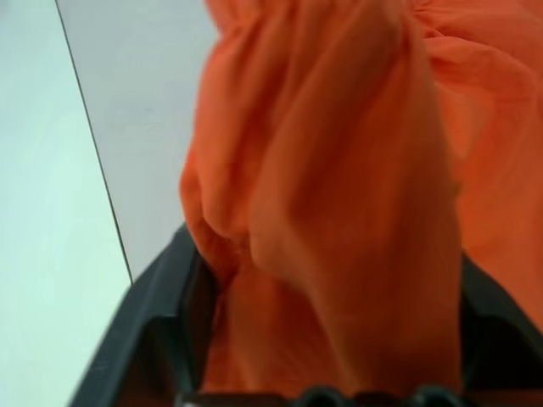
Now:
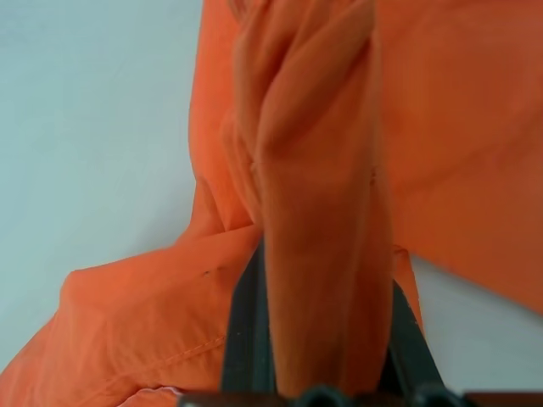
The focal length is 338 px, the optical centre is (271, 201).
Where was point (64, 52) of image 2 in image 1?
[149, 124]
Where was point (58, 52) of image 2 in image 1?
[145, 125]
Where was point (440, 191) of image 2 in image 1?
out of view
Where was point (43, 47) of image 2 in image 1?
[132, 123]
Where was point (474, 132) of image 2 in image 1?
out of view
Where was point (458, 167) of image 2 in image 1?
out of view
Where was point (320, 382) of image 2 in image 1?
on the gripper
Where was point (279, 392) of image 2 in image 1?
on the gripper
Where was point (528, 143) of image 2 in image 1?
out of view
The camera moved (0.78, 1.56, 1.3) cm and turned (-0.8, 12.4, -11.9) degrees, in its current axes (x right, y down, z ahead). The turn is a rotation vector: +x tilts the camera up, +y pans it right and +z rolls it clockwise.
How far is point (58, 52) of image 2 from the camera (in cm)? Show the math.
Same point in image 1: (145, 125)
Lens distortion: small
Corrected for the turn = (145, 125) rotated by (0.8, -12.4, 11.9) degrees = (75, 76)
Disparity in y = 76 - 52 = 24 px
Pixels from centre = 76 - 201 = -125 px
Depth = (focal length · move down - pixels from centre · move ahead) / disparity = (338 · 1.56 - (-125) · 1.3) / 24 = (527.28 - (-162.5)) / 24 = 689.78 / 24 = 28.7 cm
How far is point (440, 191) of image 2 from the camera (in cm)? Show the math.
Same point in image 1: out of view, so can't triangulate
Estimated depth ≈ 16.3 cm
